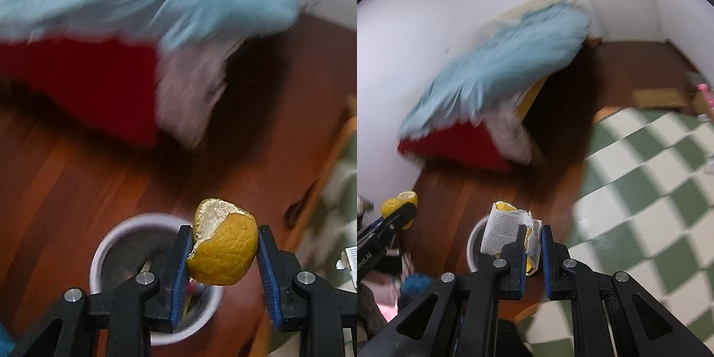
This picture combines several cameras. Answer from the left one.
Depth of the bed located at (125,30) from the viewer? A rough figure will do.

0.49 metres.

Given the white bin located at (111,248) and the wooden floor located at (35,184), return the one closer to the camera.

The white bin.

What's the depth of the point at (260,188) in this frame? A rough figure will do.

0.80 metres.

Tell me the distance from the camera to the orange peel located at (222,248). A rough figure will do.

0.10 metres.

